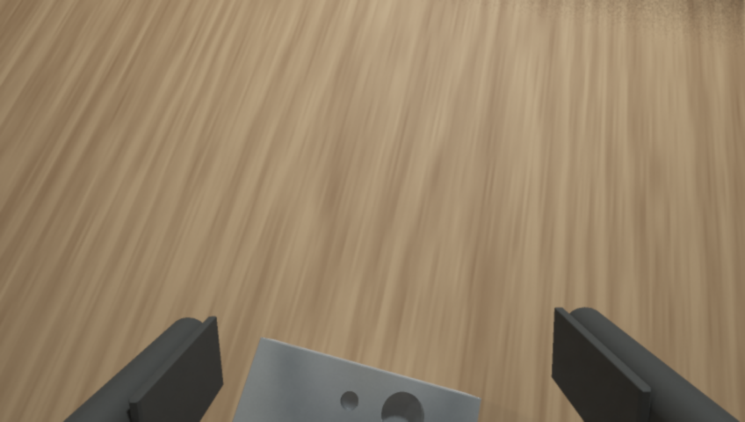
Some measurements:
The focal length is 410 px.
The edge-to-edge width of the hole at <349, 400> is 0.8 cm.
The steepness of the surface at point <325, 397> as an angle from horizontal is 0°.
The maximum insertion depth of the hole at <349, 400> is 0.6 cm.
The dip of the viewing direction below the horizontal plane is 70°.
